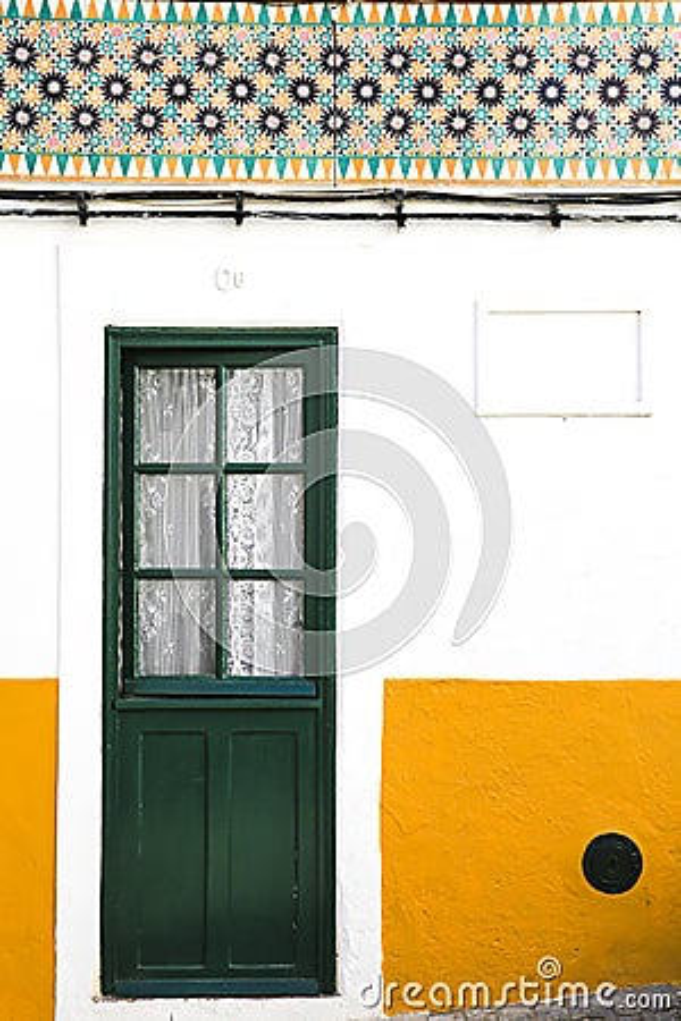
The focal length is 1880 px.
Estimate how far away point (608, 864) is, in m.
6.62
